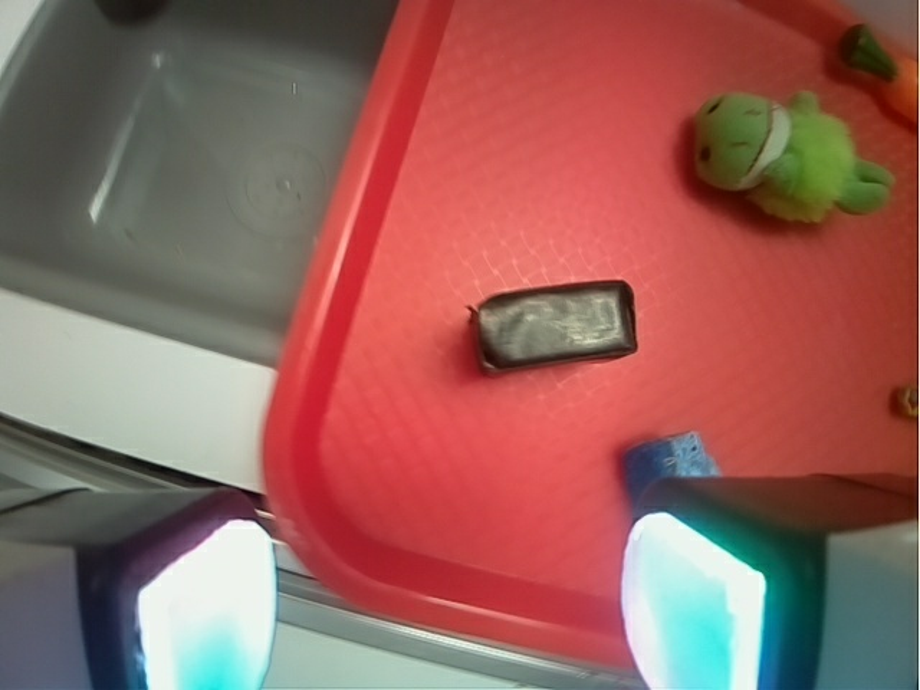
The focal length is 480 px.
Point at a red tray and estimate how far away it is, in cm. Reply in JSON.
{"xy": [452, 496], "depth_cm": 18.1}
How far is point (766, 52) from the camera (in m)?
0.199
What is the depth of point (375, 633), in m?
0.178
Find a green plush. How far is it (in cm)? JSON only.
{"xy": [791, 157], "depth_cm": 16.1}
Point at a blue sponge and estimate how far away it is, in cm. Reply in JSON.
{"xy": [676, 456], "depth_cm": 15.8}
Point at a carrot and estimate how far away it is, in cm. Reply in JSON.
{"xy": [860, 51], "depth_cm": 18.9}
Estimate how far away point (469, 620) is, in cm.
16.6
